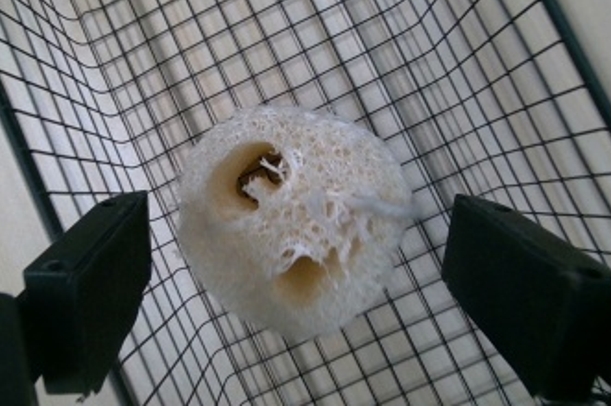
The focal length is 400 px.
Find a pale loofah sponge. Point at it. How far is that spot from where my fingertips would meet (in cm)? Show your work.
Where the fingertips would meet: at (289, 207), depth ≈ 11.2 cm
Pale loofah sponge: at (294, 192), depth ≈ 10.1 cm
Ahead = object depth − fingertip depth = 10.1 − 11.2 = -1.1 cm
Right of the fingertips ≈ 0.0 cm
Down from the fingertips ≈ -0.4 cm
Total distance = √(ahead² + right² + down²) = √((-1.1)² + 0.0² + (-0.4)²) = 1.2 cm
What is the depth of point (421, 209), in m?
0.177
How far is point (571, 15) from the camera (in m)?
0.174
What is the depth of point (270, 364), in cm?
18.2
